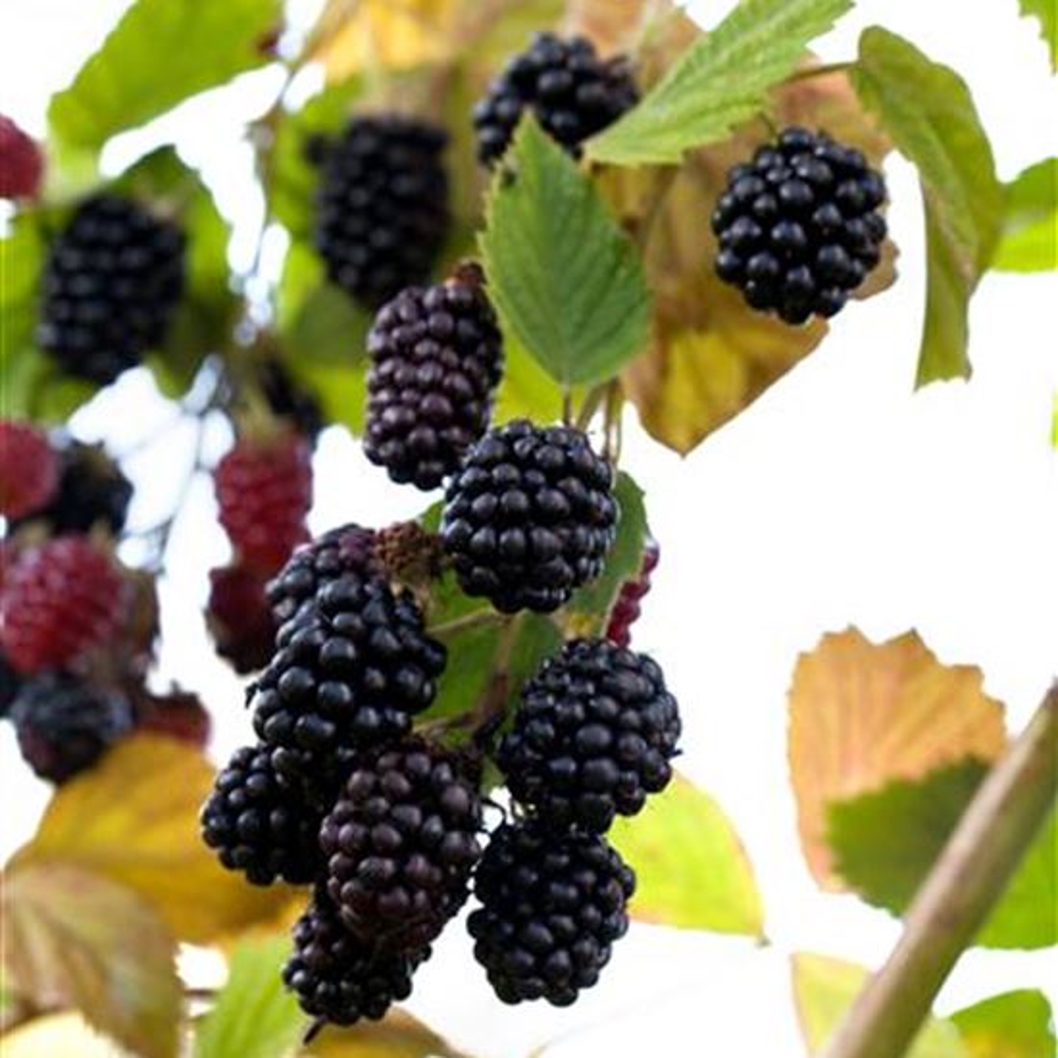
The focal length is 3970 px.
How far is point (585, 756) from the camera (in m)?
0.406
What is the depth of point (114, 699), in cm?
59.8
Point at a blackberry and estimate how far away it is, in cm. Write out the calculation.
Position in the image: (431, 377)
Endpoints: (406, 481), (464, 266)
Size in pixels = sqrt((464 - 406)^2 + (481 - 266)^2) = 223 px
True size ≈ 2.5 cm
Distance = focal length * true size / size in pixels = 3970 * 2.5 / 223 = 44.5 cm
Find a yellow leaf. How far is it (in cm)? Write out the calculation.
Position in the image: (151, 837)
Endpoints: (75, 780), (258, 920)
Size in pixels = sqrt((258 - 75)^2 + (920 - 780)^2) = 230 px
True size ≈ 3.4 cm
Distance = focal length * true size / size in pixels = 3970 * 3.4 / 230 = 58.7 cm
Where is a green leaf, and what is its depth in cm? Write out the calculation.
Position in the image: (945, 185)
Endpoints: (903, 39), (968, 374)
Size in pixels = sqrt((968 - 903)^2 + (374 - 39)^2) = 341 px
True size ≈ 4.0 cm
Distance = focal length * true size / size in pixels = 3970 * 4.0 / 341 = 46.6 cm
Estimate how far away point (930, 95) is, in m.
0.465
